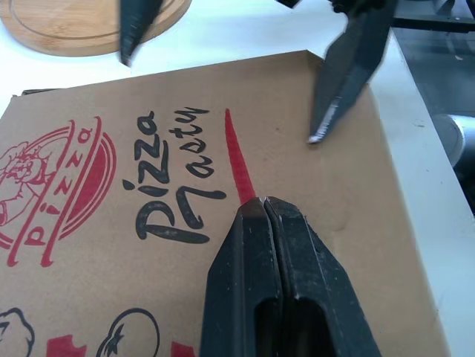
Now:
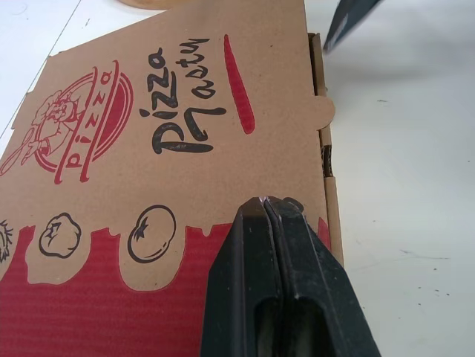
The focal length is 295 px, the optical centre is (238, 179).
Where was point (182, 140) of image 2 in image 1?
[172, 225]
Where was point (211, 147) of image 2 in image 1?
[207, 238]
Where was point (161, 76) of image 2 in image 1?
[151, 144]
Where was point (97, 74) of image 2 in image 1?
[74, 130]
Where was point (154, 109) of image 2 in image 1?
[140, 182]
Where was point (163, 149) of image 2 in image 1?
[149, 234]
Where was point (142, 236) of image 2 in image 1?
[114, 351]
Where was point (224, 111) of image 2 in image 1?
[224, 195]
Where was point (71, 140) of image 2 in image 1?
[35, 209]
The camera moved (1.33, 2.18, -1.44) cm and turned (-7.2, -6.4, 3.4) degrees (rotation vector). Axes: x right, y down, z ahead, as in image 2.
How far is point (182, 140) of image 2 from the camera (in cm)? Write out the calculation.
In image 1: (172, 225)
Lens distortion: small
Corrected for the turn = (172, 225) rotated by (7.2, 6.4, -3.4) degrees = (208, 190)
Parallax in y = 190 - 140 = 50 px
Pixels from centre = 190 - 179 = 11 px
Depth = (focal length × move down - pixels from centre × move ahead) / parallax = (295 × 2.18 - 11 × (-1.44)) / 50 = (643.1 - (-15.84)) / 50 = 658.94 / 50 = 13.2 cm
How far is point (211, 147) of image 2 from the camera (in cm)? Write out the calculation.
In image 1: (207, 238)
Lens distortion: small
Corrected for the turn = (207, 238) rotated by (7.2, 6.4, -3.4) degrees = (243, 201)
Parallax in y = 201 - 147 = 54 px
Pixels from centre = 201 - 179 = 22 px
Depth = (focal length × move down - pixels from centre × move ahead) / parallax = (295 × 2.18 - 22 × (-1.44)) / 54 = (643.1 - (-31.68)) / 54 = 674.78 / 54 = 12.5 cm
